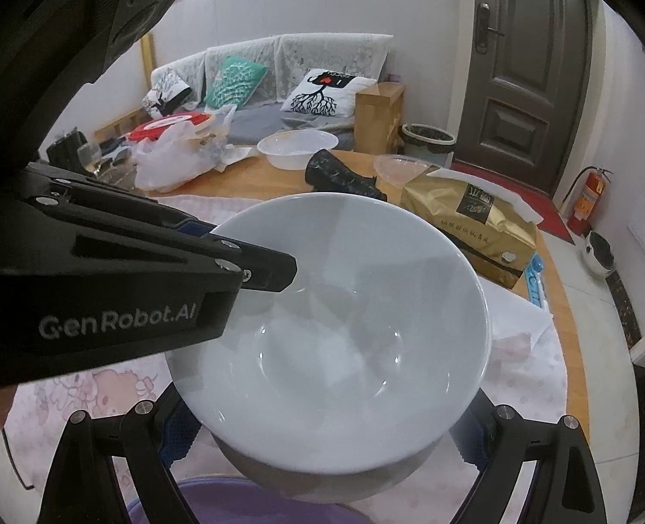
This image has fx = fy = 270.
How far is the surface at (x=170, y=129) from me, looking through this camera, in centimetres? About 32.1 centimetres from the camera.
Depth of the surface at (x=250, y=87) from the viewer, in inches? It's about 50.4 inches away.
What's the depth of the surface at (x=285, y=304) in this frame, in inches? It's about 5.4 inches away.
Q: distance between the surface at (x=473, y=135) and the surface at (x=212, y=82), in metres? Around 1.785 metres.
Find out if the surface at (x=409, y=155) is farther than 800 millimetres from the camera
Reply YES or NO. YES
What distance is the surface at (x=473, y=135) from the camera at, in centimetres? Roughly 145.5 centimetres.
